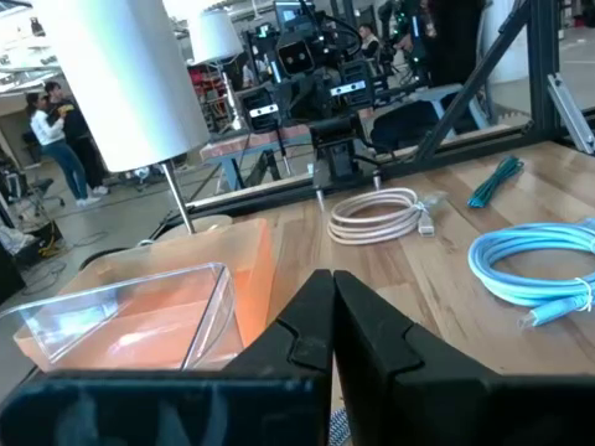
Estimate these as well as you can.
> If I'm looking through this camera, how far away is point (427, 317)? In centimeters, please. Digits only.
37.3
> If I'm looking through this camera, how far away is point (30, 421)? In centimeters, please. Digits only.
3.5
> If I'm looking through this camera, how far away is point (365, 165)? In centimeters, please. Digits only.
78.5
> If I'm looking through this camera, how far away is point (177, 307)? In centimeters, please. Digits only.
37.7
